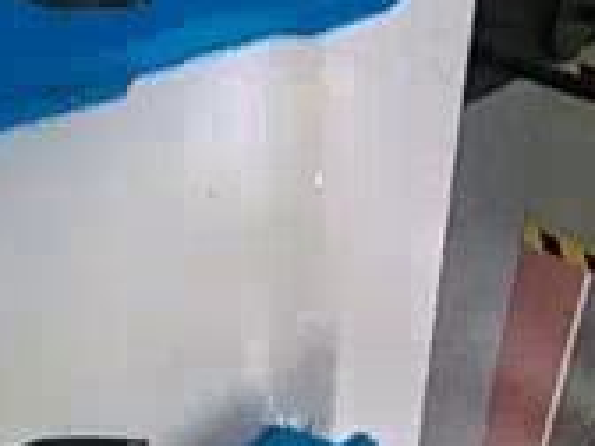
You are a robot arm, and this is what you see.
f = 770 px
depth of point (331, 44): 0.5 m
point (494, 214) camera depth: 2.6 m
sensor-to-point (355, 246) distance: 0.6 m
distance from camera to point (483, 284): 2.8 m
